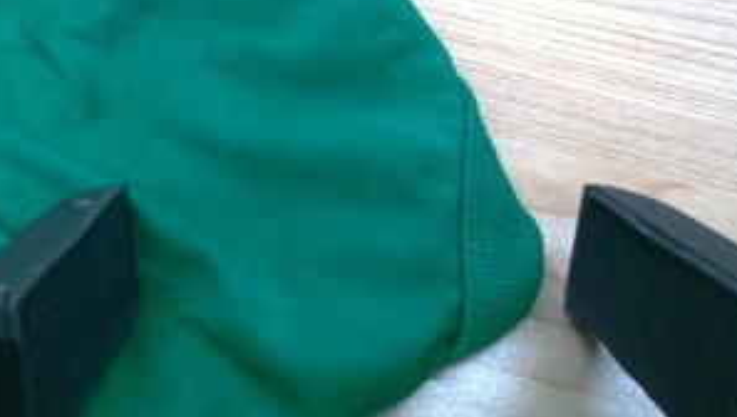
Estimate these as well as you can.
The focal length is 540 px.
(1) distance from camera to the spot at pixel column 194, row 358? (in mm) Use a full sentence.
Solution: The depth of the spot at pixel column 194, row 358 is 82 mm.
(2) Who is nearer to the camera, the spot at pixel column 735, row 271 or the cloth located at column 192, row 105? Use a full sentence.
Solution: In this photo, of the spot at pixel column 735, row 271 and the cloth located at column 192, row 105, the one closer to the camera is the spot at pixel column 735, row 271.
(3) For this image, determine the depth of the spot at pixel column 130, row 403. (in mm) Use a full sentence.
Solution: By my estimate, the spot at pixel column 130, row 403 is 78 mm from the camera.
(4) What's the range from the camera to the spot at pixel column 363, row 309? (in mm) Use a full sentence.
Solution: The spot at pixel column 363, row 309 lies at roughly 85 mm from the camera.
